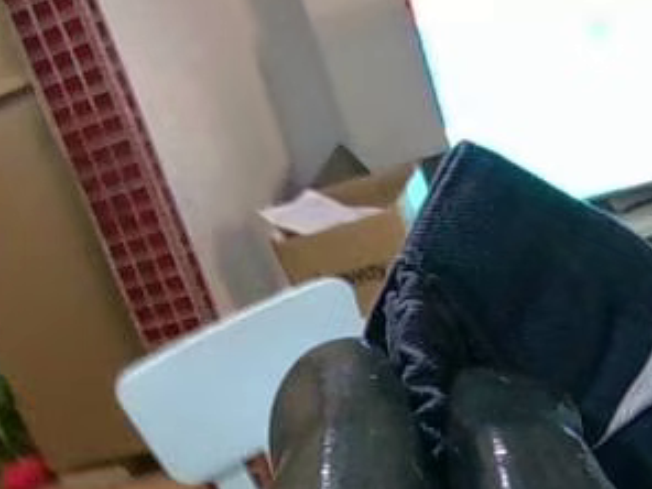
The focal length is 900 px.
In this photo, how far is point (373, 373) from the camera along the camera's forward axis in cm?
9.0

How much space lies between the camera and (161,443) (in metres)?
1.228

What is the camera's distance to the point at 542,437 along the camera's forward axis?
0.072 m

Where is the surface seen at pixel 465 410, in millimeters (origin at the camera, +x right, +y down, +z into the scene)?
(13, 15, 79)

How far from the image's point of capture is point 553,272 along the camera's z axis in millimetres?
106

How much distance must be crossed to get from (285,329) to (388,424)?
1.202 meters

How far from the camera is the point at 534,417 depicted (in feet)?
0.247

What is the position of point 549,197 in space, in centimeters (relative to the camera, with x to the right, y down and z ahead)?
(2.7, -0.6, 11.0)

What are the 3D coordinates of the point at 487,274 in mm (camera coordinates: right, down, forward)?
(19, 4, 105)

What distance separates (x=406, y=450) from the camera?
0.245ft

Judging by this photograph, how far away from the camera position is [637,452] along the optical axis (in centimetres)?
11.1

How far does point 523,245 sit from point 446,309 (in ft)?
0.041

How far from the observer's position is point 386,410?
0.081 m

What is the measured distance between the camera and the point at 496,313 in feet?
0.342
